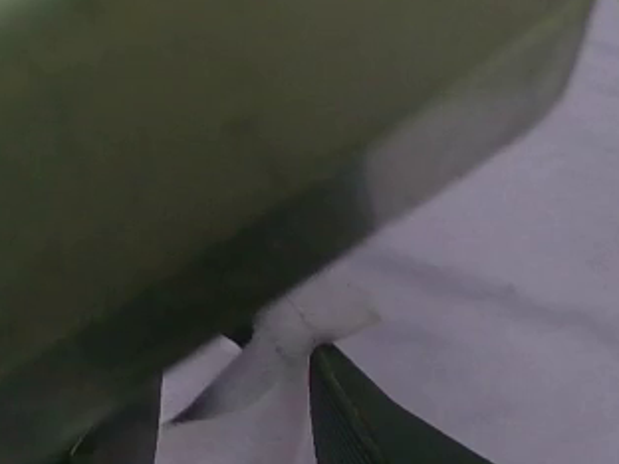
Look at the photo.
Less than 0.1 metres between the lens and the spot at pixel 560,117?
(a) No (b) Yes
(a) No
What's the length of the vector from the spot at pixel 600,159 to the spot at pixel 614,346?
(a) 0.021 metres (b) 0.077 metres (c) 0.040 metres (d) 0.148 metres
(b) 0.077 metres
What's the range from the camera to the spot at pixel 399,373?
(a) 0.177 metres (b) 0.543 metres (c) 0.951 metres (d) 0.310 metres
(d) 0.310 metres
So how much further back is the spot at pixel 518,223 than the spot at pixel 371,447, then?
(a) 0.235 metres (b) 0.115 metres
(a) 0.235 metres
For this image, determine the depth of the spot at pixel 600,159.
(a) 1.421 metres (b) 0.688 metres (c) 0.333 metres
(c) 0.333 metres
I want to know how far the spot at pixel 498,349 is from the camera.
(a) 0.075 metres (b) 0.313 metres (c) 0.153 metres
(b) 0.313 metres
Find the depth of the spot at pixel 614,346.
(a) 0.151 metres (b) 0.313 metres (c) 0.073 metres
(b) 0.313 metres
